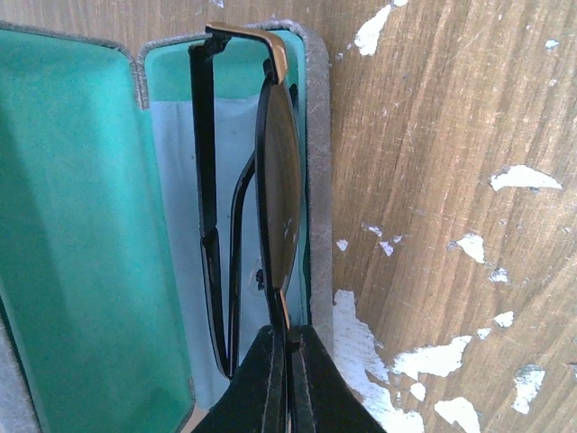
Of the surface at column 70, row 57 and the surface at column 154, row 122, the surface at column 154, row 122 is lower.
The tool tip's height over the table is 4.3cm.
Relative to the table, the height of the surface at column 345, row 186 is 0.0cm.
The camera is 11.2cm above the table.
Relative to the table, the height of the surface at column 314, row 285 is 1.6cm.
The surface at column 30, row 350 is 7.7cm above the table.
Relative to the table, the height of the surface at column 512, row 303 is 0.0cm.
